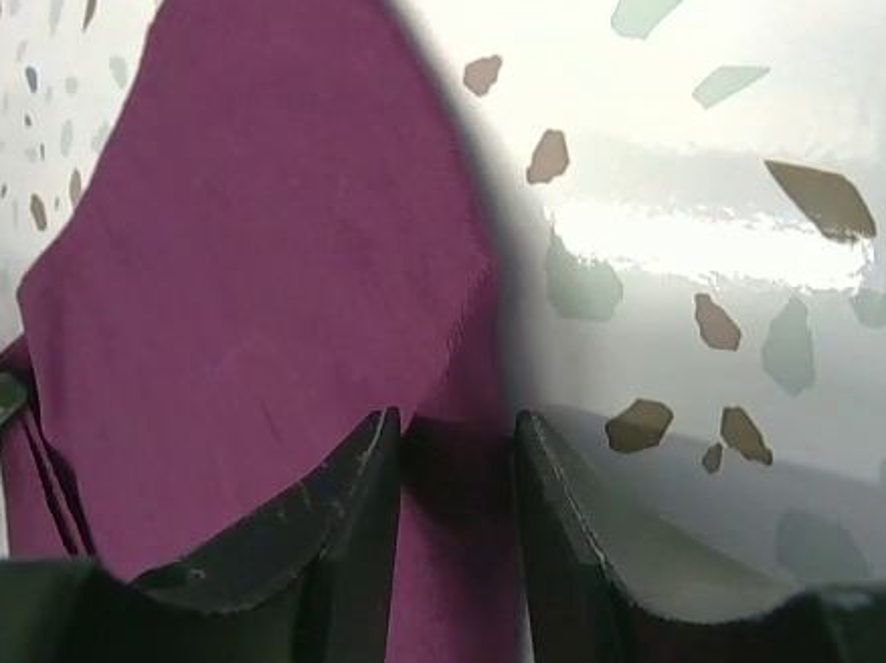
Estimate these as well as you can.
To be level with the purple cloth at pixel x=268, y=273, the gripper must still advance 6.2 cm.
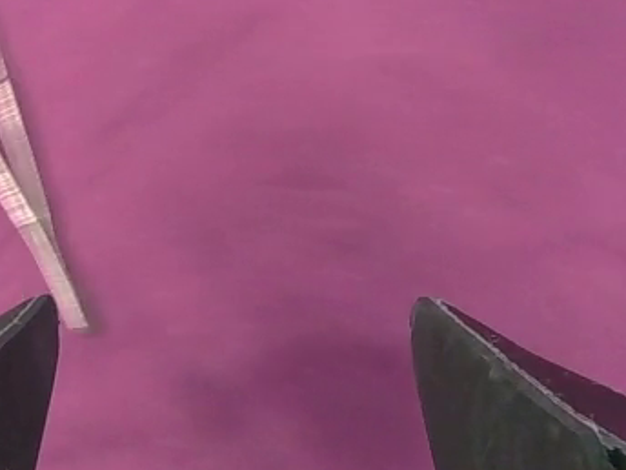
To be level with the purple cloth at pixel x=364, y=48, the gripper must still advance 8.4 cm.
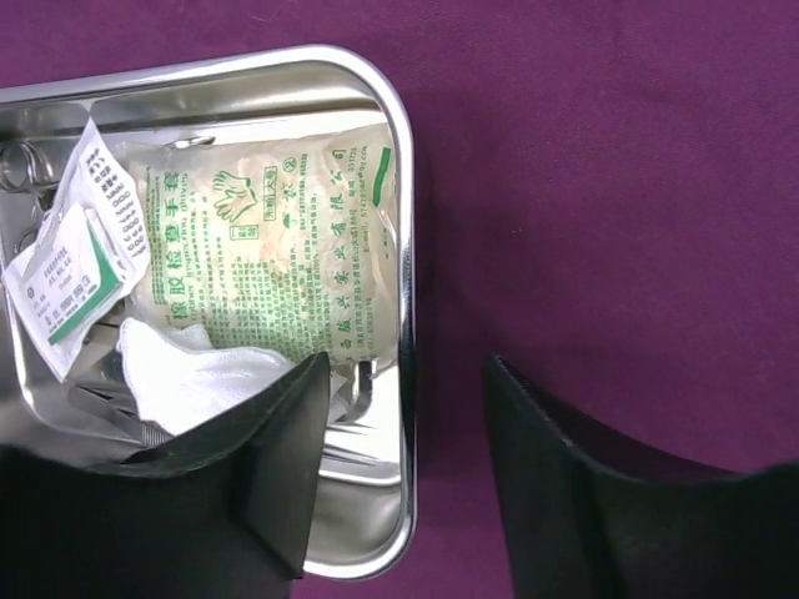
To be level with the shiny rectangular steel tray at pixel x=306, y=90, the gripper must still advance 7.5 cm.
